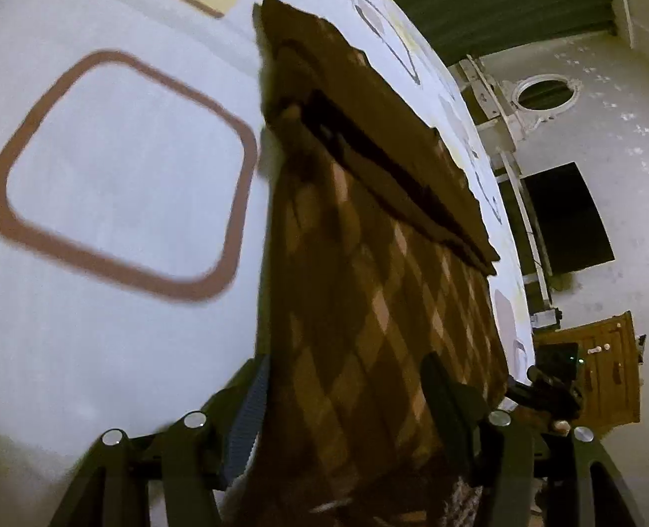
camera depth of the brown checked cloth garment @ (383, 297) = 17.2 cm
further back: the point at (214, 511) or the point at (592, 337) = the point at (592, 337)
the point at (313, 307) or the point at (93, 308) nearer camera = the point at (93, 308)
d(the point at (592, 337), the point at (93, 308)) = 203.3 cm
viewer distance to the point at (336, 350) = 13.2 cm
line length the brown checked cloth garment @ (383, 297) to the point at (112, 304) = 13.8 cm
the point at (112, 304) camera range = 7.5 cm
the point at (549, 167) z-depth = 196.9 cm
